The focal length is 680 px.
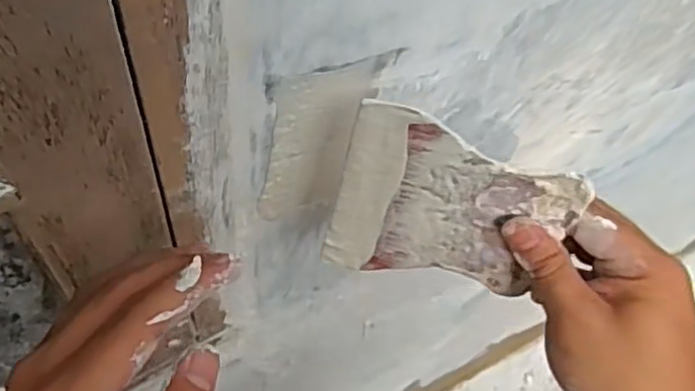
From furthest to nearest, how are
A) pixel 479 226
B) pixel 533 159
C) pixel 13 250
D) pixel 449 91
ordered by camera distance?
pixel 533 159
pixel 449 91
pixel 479 226
pixel 13 250

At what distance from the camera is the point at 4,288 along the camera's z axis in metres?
0.335

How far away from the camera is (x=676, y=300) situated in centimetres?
32.7

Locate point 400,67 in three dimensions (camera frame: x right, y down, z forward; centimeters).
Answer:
(2.4, -6.5, 34.7)

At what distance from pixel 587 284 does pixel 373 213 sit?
0.324ft

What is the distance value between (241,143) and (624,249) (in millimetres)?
175

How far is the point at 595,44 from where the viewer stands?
45.6 cm

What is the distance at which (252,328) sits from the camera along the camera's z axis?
1.796 ft

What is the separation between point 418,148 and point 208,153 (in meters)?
0.096

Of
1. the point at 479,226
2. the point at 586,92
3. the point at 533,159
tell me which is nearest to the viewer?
the point at 479,226

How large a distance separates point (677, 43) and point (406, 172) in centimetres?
30.0

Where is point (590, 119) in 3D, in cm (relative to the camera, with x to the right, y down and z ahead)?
(17.9, -6.1, 56.7)

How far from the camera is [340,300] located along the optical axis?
0.594 metres

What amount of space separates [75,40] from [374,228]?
0.196m

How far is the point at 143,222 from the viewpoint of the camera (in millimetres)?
335

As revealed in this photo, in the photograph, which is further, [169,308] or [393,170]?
[393,170]

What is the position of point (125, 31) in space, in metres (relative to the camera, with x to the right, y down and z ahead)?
(-0.078, -0.057, 0.225)

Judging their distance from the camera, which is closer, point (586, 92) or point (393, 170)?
point (393, 170)

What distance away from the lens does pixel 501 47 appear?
38.9 cm

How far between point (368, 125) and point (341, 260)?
0.328 ft

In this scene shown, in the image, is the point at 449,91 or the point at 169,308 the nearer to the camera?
the point at 169,308

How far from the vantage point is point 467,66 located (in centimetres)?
38.4

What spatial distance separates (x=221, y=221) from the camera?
38.5cm
